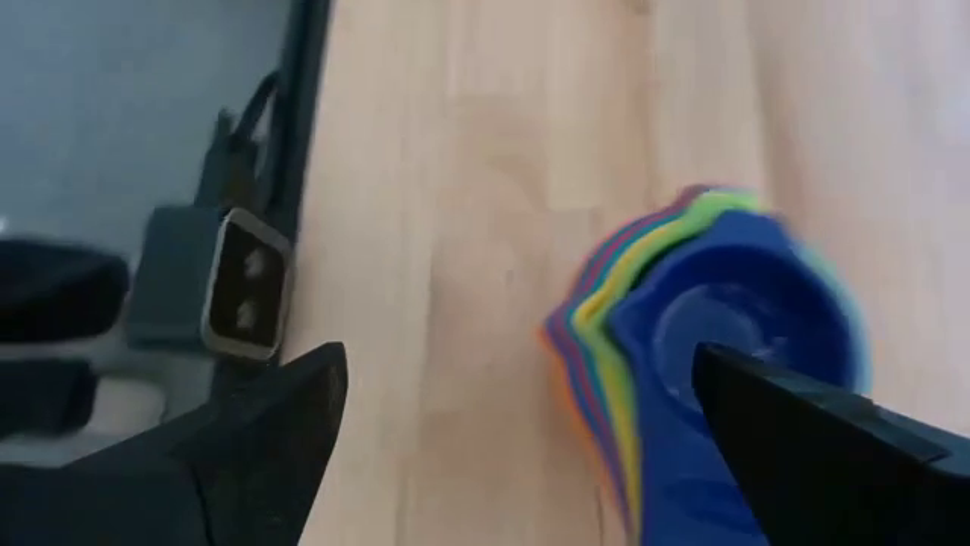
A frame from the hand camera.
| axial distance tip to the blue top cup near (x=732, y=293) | 2.3 cm |
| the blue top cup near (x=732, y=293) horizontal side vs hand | right |
